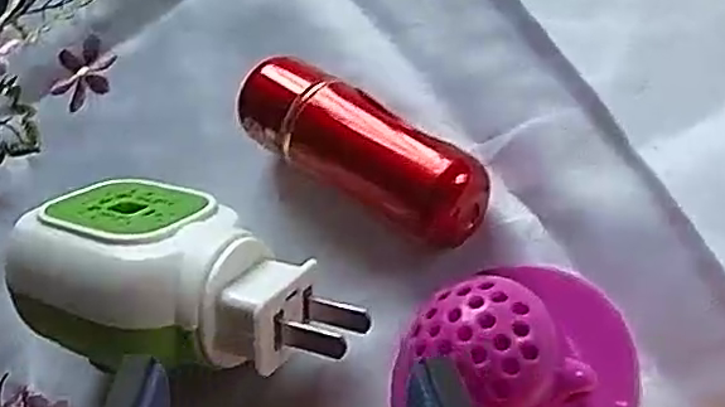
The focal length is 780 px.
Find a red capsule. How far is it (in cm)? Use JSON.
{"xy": [305, 115], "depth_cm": 19.3}
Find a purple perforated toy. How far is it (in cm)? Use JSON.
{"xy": [544, 354], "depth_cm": 12.9}
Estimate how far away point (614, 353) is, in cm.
15.5
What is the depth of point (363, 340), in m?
0.185
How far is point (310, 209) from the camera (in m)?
0.208
